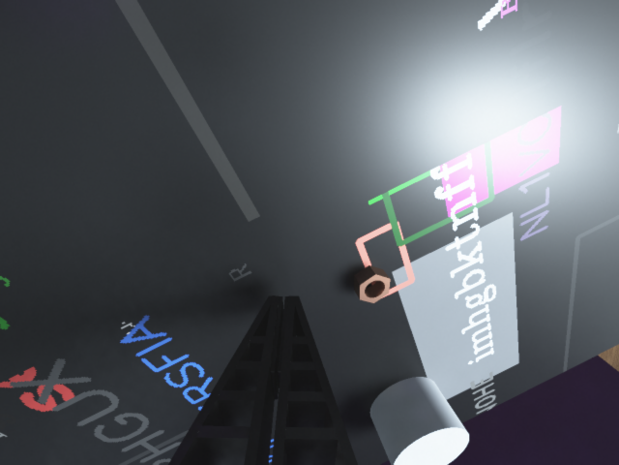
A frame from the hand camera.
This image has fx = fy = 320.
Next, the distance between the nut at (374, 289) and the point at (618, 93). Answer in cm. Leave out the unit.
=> 12
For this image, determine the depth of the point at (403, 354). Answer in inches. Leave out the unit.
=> 6
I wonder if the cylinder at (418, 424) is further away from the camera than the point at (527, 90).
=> yes
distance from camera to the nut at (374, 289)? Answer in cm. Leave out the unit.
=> 13
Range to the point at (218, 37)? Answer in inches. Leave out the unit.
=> 3
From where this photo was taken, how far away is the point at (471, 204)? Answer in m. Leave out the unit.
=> 0.13
